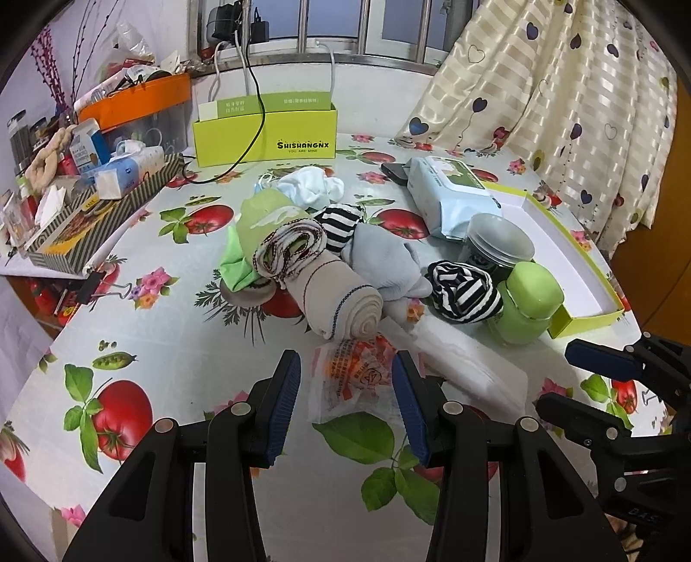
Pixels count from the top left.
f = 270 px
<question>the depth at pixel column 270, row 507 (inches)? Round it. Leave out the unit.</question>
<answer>4</answer>
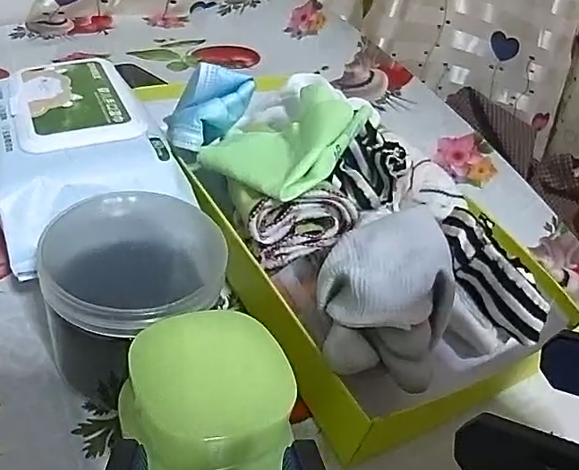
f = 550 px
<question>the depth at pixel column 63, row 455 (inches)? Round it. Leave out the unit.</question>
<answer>7</answer>
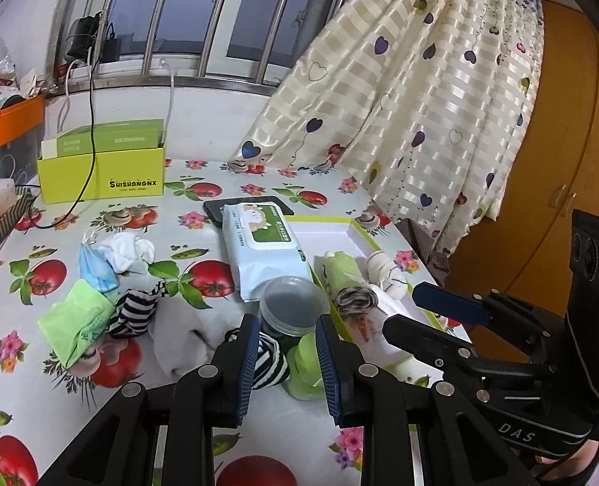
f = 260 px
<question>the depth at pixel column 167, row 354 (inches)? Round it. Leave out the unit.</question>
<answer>7</answer>
